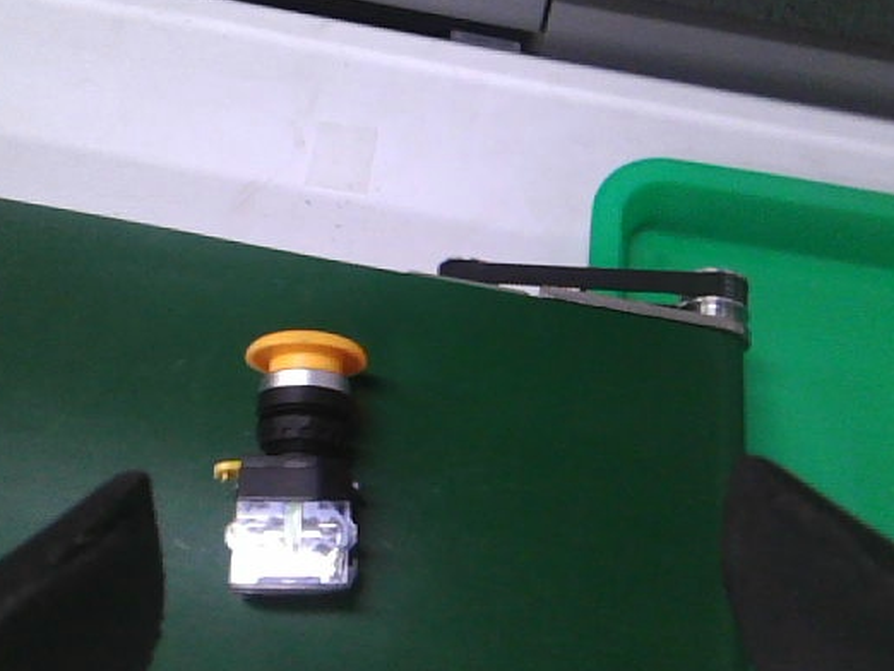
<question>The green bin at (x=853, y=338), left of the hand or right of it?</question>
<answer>Right.</answer>
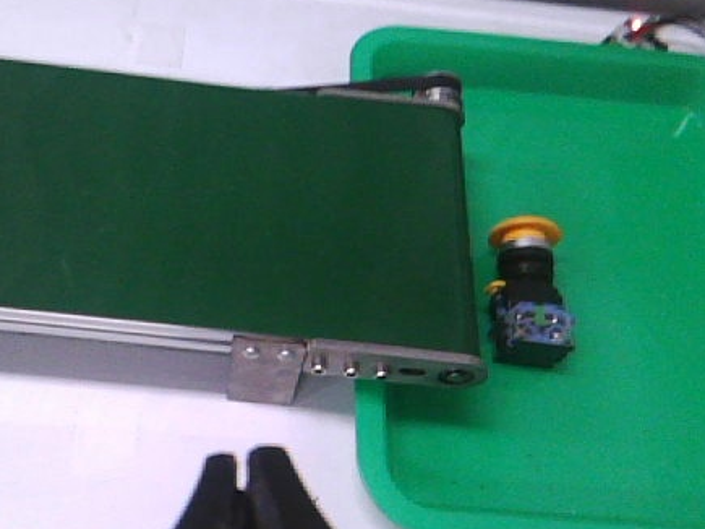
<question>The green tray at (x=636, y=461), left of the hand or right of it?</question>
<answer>Right.</answer>
